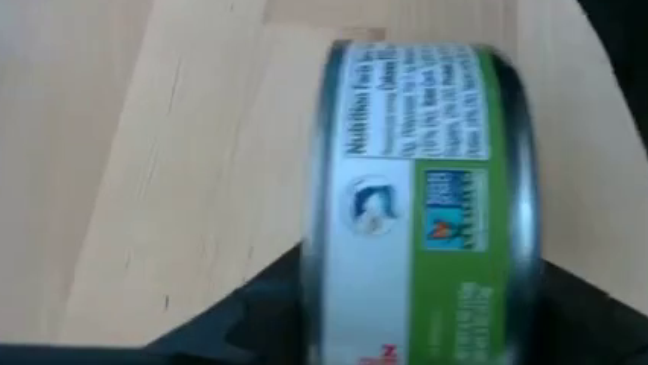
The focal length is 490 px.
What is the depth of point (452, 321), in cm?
7.2
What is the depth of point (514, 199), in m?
0.076
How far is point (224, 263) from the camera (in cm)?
15.6
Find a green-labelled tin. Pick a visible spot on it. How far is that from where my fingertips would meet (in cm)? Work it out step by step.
Where the fingertips would meet: at (392, 258), depth ≈ 11.0 cm
Green-labelled tin: at (419, 228), depth ≈ 7.3 cm
Forward = object depth - fingertip depth = 7.3 - 11.0 = -3.7 cm
Right of the fingertips ≈ 0.1 cm
Down from the fingertips ≈ -1.1 cm
Total distance = sqrt(forward^2 + right^2 + down^2) = sqrt((-3.7)^2 + 0.1^2 + (-1.1)^2) = 3.9 cm
